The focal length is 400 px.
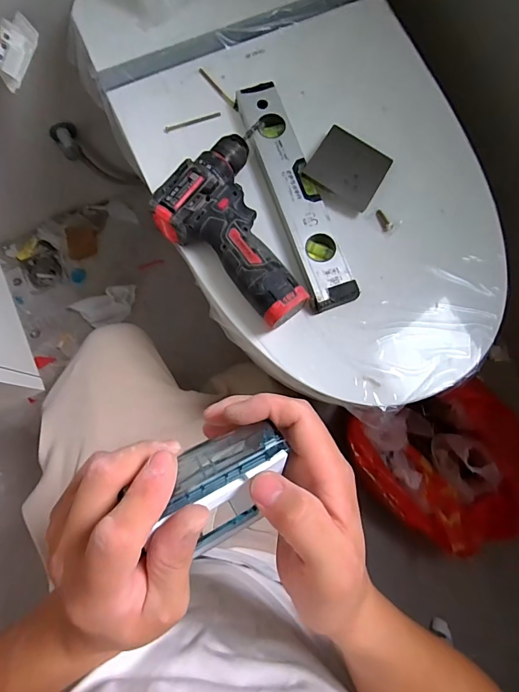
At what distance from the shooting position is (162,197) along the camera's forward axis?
1.372 feet

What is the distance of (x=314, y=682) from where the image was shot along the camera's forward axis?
0.28 meters

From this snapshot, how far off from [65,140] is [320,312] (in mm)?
619

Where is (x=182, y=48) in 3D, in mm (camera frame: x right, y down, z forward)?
(-100, -386, 517)

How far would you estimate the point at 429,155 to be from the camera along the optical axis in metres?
0.49

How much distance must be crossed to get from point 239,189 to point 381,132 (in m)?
0.20

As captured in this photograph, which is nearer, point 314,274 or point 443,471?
point 314,274

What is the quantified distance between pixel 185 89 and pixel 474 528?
0.82 m

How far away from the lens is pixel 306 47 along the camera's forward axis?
1.720 feet

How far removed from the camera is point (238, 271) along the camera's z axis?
413 millimetres

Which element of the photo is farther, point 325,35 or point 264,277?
point 325,35

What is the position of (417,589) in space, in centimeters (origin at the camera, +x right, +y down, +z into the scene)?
(30.7, 47.2, 77.2)

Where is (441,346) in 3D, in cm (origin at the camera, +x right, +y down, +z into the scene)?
(20.1, 0.0, 44.1)

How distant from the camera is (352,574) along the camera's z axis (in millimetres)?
199

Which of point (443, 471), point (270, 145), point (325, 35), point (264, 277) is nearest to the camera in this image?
point (264, 277)

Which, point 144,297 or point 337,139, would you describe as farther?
point 144,297

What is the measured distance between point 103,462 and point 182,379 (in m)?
0.67

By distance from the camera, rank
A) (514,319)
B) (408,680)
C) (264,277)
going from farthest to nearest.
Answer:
(514,319)
(264,277)
(408,680)

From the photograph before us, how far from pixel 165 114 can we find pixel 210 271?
0.22m

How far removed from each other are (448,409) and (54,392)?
27.79 inches

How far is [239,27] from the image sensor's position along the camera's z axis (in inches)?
20.82

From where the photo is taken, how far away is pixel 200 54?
517 millimetres

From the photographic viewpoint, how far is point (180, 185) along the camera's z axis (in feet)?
1.38
